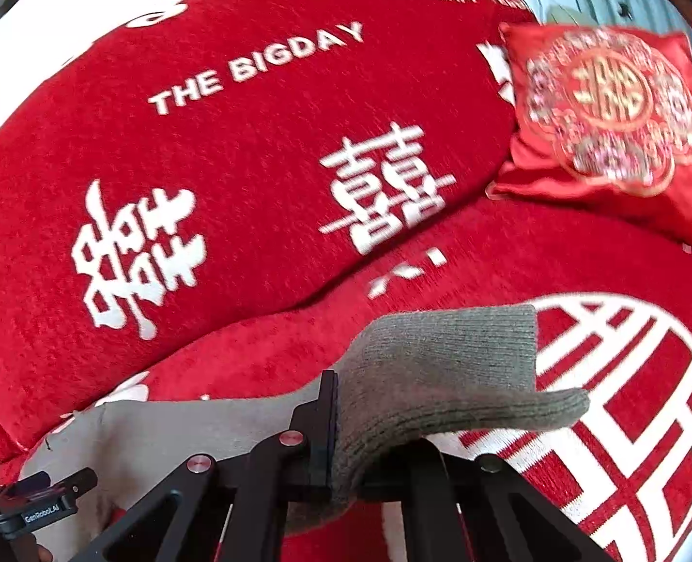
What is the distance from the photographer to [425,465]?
6.6 centimetres

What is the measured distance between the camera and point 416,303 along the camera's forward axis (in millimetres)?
304

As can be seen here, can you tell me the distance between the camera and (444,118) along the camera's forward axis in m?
0.374

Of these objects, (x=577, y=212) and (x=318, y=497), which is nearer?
(x=318, y=497)

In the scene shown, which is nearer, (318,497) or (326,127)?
(318,497)

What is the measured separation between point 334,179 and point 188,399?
1.019ft

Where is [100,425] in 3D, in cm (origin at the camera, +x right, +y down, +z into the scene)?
(-33.1, 18.6, 26.2)

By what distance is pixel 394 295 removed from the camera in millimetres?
323

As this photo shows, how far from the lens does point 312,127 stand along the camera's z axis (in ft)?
1.117

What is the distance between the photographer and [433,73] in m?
0.363

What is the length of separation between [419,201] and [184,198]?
0.973 feet

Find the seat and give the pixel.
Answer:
(640,386)

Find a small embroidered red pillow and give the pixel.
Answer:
(611, 119)

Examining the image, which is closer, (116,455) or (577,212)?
(116,455)

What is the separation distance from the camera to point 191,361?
34.0 centimetres

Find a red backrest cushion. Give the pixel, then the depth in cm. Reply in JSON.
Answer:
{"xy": [253, 177], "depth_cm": 33.2}

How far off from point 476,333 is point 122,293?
37.5 centimetres

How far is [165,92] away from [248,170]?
17.5 centimetres

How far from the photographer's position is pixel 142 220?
0.964ft

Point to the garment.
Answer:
(194, 424)

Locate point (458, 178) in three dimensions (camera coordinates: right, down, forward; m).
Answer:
(0.161, -0.149, 0.391)
